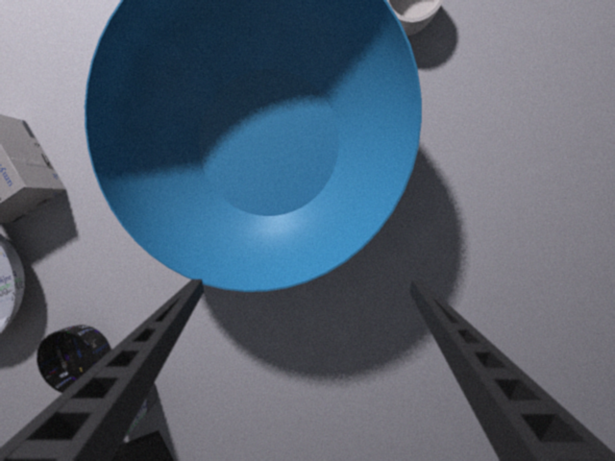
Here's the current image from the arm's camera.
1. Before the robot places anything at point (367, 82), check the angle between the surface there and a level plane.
46°
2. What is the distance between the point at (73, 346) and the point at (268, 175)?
10.0 inches
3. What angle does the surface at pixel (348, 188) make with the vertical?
51°
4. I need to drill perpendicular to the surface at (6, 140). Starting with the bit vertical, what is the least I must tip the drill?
90°
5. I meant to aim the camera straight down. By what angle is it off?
8°
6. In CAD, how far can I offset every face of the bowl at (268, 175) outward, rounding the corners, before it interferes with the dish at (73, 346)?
5.5 inches
